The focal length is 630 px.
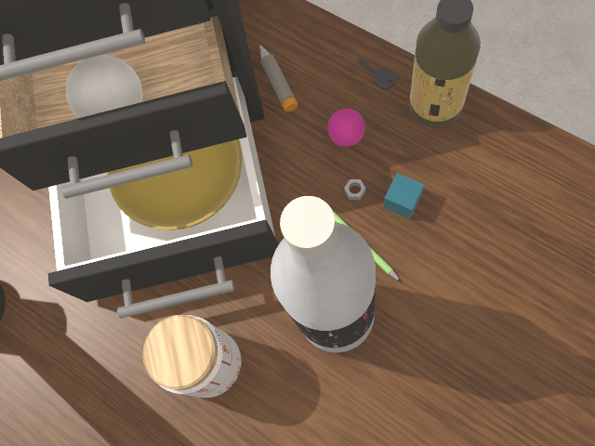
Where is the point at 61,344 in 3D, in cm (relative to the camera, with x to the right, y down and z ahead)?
(-24.4, 12.5, 65.1)

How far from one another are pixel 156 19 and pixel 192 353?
10.70 inches

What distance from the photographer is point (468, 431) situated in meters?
0.58

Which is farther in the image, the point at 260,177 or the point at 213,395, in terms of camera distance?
the point at 260,177

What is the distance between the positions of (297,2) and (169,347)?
441 mm

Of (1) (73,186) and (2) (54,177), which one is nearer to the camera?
(1) (73,186)

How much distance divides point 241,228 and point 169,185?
0.14 meters

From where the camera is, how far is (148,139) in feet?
1.79

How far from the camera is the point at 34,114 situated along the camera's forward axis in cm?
61.0

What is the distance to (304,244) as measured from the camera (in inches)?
13.38

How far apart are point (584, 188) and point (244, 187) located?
0.35 m

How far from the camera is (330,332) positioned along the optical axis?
482 millimetres

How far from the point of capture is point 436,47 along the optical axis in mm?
558

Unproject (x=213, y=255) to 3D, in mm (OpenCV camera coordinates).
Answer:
(-79, 30, 594)

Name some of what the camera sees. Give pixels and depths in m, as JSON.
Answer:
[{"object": "key", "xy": [381, 75], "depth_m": 0.701}, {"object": "ball", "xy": [101, 85], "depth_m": 0.539}]

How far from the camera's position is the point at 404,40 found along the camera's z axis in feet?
4.72

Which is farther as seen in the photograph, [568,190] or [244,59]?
[568,190]

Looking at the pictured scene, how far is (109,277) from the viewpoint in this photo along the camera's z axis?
58.8cm
